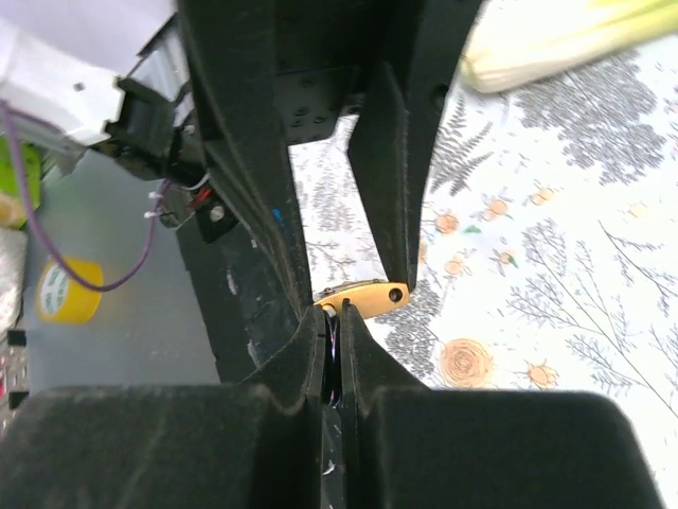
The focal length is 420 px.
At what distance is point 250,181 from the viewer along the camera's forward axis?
0.131 meters

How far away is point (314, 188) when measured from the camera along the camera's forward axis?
1.436ft

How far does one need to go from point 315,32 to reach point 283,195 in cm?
5.1

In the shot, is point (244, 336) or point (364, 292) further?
point (244, 336)

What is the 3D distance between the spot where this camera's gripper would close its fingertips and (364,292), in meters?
0.014

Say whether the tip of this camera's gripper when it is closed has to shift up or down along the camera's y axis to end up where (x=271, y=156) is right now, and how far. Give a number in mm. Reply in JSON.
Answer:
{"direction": "up", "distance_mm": 51}

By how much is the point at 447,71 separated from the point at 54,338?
72.2cm

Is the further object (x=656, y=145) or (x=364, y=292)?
(x=656, y=145)

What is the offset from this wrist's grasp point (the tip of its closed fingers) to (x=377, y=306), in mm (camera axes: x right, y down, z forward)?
(16, -1, 8)

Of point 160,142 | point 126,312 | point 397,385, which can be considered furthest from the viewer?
point 126,312

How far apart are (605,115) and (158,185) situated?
53.0 centimetres

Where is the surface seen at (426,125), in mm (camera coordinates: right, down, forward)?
(30, -45, 141)

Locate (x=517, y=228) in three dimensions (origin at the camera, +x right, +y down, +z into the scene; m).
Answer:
(0.140, -0.024, 0.326)

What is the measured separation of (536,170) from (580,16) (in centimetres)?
11.2

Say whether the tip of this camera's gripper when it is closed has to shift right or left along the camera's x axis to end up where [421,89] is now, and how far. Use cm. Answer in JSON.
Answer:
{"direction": "right", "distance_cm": 2.8}

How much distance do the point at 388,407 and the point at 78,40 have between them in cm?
79.9

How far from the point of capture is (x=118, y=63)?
0.680 meters

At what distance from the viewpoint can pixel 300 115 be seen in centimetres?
16.8

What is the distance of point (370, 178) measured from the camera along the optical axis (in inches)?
6.74

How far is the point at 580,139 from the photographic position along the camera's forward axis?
316 millimetres

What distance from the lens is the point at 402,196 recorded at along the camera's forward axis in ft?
0.497

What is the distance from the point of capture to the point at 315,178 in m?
0.440

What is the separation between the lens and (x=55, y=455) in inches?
1.22

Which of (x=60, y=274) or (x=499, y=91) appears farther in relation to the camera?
(x=60, y=274)

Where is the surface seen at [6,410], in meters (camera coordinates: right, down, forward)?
(-0.508, 0.232, 0.629)

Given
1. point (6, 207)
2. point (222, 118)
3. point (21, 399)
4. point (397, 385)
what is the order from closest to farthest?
point (397, 385) < point (222, 118) < point (21, 399) < point (6, 207)

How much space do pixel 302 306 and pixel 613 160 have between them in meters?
0.274
